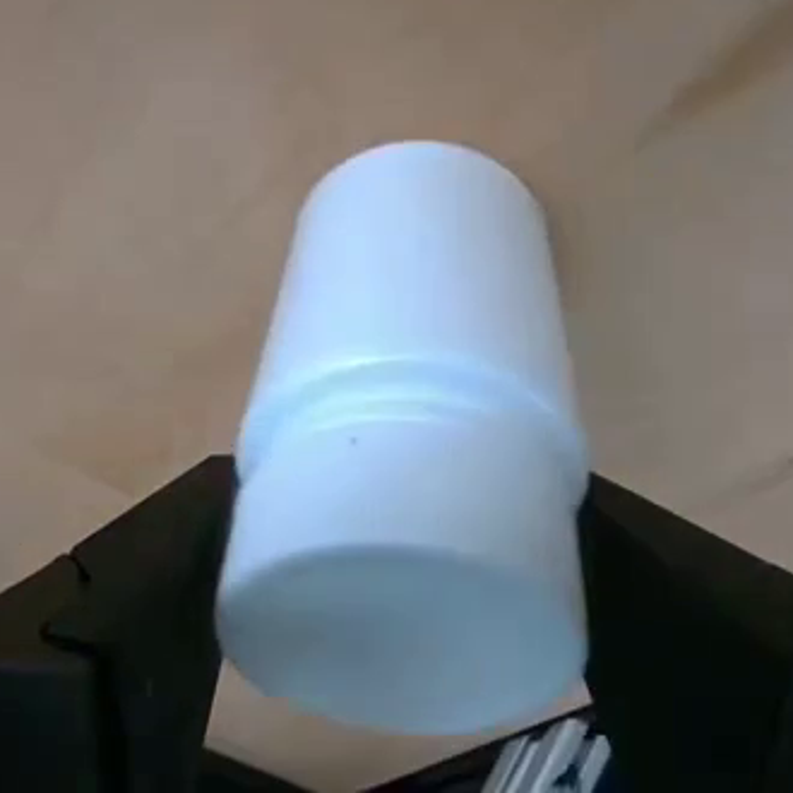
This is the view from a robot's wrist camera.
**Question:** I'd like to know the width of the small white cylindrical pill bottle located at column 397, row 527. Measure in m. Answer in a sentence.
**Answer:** The width of the small white cylindrical pill bottle located at column 397, row 527 is 0.040 m.

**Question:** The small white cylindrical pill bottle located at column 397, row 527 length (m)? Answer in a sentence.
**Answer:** Lengthwise, the small white cylindrical pill bottle located at column 397, row 527 comes in at around 0.078 m.

